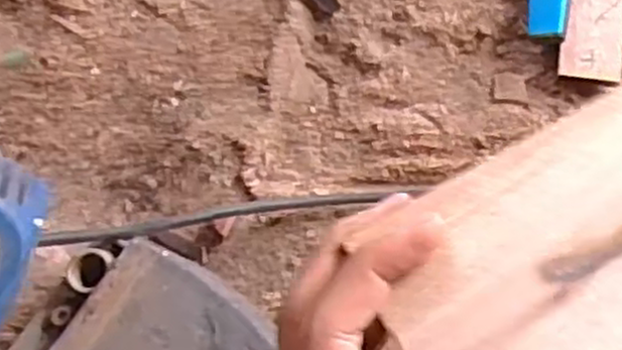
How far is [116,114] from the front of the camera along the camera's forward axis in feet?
1.604

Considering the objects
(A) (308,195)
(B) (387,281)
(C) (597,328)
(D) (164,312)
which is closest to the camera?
(C) (597,328)

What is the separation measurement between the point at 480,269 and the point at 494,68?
266 millimetres

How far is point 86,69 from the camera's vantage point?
497mm

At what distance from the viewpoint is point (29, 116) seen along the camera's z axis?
19.22 inches

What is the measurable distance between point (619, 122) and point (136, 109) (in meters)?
0.315

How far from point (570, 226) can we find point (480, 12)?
0.274 m

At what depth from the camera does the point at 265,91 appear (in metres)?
0.483

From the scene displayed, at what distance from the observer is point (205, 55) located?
0.494 m

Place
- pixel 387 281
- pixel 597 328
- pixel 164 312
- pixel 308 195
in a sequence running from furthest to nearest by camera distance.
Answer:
pixel 308 195
pixel 164 312
pixel 387 281
pixel 597 328

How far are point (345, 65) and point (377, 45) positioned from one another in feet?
0.074

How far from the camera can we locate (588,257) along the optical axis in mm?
226

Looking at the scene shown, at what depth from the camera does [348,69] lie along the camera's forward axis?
0.483m

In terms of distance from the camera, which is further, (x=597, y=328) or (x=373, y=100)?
(x=373, y=100)

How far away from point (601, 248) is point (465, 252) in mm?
40

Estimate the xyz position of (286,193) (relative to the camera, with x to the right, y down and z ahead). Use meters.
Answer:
(-0.013, 0.010, 0.469)

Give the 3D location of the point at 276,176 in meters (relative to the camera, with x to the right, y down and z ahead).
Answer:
(-0.019, 0.001, 0.472)

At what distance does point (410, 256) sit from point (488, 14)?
285 millimetres

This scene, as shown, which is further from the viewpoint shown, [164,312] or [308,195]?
[308,195]

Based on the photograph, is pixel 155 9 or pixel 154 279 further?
pixel 155 9

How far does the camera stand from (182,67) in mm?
494

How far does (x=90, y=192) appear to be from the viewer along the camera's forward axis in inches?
18.95

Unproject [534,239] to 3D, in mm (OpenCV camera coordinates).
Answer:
(67, 19, 236)
